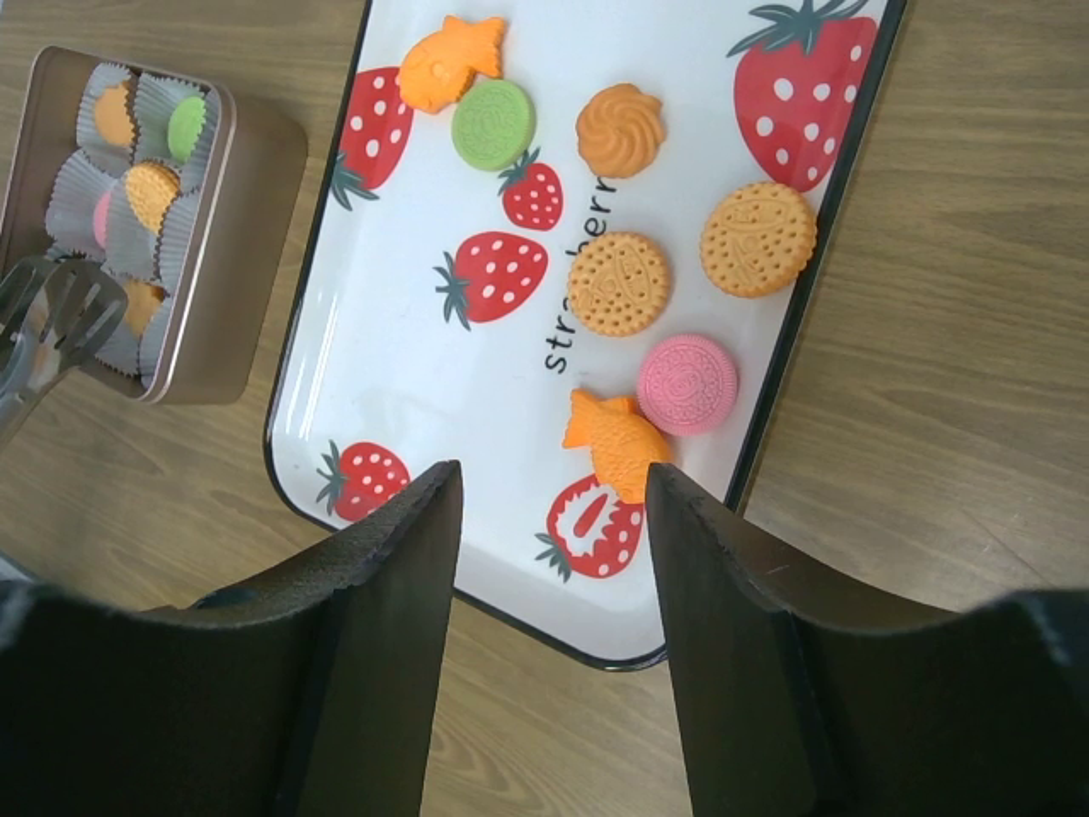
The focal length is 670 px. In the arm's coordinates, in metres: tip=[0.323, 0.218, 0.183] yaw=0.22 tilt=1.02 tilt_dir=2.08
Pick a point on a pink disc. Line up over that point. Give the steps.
Pink disc: pixel (688, 383)
Spot straight below the gripper: (704, 474)
Gap right in the picture ≈ -0.002 m
Gap up in the picture ≈ 0.039 m
Picture right, in the arm's axes = (cos(yaw), sin(yaw)) = (cos(0.22), sin(0.22)) = (0.976, 0.218)
Picture up, in the arm's axes = (-sin(yaw), cos(yaw)) = (-0.218, 0.976)
Move = gap right × picture right + gap up × picture up = -0.002 × (0.976, 0.218) + 0.039 × (-0.218, 0.976) = (-0.010, 0.038) m
Target = tip + move = (0.323, 0.218) + (-0.010, 0.038) = (0.313, 0.256) m
Distance to move = √((-0.010)² + 0.038²) = 0.039 m
Lined up before moving (within 0.02 m)? 0.039 ≥ 0.02, so no
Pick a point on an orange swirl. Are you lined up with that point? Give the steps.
Orange swirl: pixel (620, 130)
Spot straight below the gripper: (704, 474)
Gap right in the picture ≈ -0.029 m
Gap up in the picture ≈ 0.154 m
Picture right, in the arm's axes = (cos(yaw), sin(yaw)) = (cos(0.22), sin(0.22)) = (0.976, 0.218)
Picture up, in the arm's axes = (-sin(yaw), cos(yaw)) = (-0.218, 0.976)
Move = gap right × picture right + gap up × picture up = -0.029 × (0.976, 0.218) + 0.154 × (-0.218, 0.976) = (-0.062, 0.144) m
Target = tip + move = (0.323, 0.218) + (-0.062, 0.144) = (0.261, 0.362) m
Distance to move = √((-0.062)² + 0.144²) = 0.157 m
Lined up (within 0.02 m)? 0.157 ≥ 0.02, so no
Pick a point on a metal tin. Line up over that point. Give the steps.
Metal tin: pixel (239, 188)
Spot straight below the gripper: (704, 474)
Gap right in the picture ≈ -0.238 m
Gap up in the picture ≈ 0.155 m
Picture right, in the arm's axes = (cos(yaw), sin(yaw)) = (cos(0.22), sin(0.22)) = (0.976, 0.218)
Picture up, in the arm's axes = (-sin(yaw), cos(yaw)) = (-0.218, 0.976)
Move = gap right × picture right + gap up × picture up = -0.238 × (0.976, 0.218) + 0.155 × (-0.218, 0.976) = (-0.266, 0.099) m
Target = tip + move = (0.323, 0.218) + (-0.266, 0.099) = (0.057, 0.317) m
Distance to move = √((-0.266)² + 0.099²) = 0.284 m
Lined up before moving (within 0.02 m)? 0.284 ≥ 0.02, so no
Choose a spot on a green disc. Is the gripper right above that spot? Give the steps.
Green disc: pixel (494, 123)
Spot straight below the gripper: (704, 474)
Gap right in the picture ≈ -0.096 m
Gap up in the picture ≈ 0.173 m
Picture right, in the arm's axes = (cos(yaw), sin(yaw)) = (cos(0.22), sin(0.22)) = (0.976, 0.218)
Picture up, in the arm's axes = (-sin(yaw), cos(yaw)) = (-0.218, 0.976)
Move = gap right × picture right + gap up × picture up = -0.096 × (0.976, 0.218) + 0.173 × (-0.218, 0.976) = (-0.131, 0.148) m
Target = tip + move = (0.323, 0.218) + (-0.131, 0.148) = (0.192, 0.366) m
Distance to move = √((-0.131)² + 0.148²) = 0.198 m
Lined up (within 0.02 m)? 0.198 ≥ 0.02, so no
